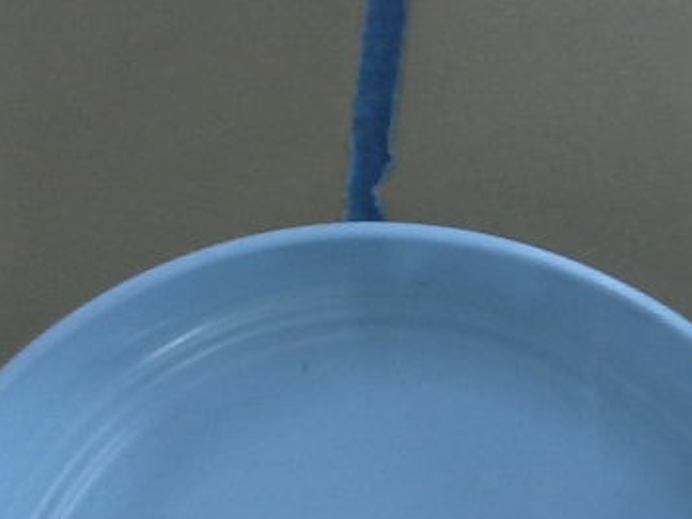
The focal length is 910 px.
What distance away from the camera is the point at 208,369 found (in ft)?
0.605

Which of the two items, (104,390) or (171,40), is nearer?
(104,390)

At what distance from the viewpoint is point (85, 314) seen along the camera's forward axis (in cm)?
17.2

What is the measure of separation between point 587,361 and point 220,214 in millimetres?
84

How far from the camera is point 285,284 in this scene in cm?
17.3

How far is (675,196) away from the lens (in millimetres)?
183

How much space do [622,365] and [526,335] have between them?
0.062 feet

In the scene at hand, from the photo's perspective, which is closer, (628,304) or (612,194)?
(628,304)

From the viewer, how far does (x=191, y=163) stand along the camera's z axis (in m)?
0.202

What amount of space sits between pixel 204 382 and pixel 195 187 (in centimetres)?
4.4

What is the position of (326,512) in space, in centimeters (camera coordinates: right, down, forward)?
(-0.4, 5.2, 18.6)

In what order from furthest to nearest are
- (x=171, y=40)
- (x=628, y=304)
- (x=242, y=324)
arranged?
(x=171, y=40)
(x=242, y=324)
(x=628, y=304)

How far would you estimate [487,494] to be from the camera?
18.0 cm

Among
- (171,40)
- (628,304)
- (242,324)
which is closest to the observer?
(628,304)

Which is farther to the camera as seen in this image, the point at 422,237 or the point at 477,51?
the point at 477,51

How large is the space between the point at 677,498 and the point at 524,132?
8.1 centimetres

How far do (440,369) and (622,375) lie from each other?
3.6 centimetres

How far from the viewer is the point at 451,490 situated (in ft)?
0.596

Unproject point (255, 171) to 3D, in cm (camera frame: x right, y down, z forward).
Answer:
(-1.9, -1.9, 20.0)

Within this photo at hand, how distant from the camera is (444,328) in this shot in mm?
177

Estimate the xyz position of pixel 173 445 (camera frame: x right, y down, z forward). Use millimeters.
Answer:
(-35, 38, 188)

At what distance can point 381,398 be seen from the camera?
184mm

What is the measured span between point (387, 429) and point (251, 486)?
0.099ft
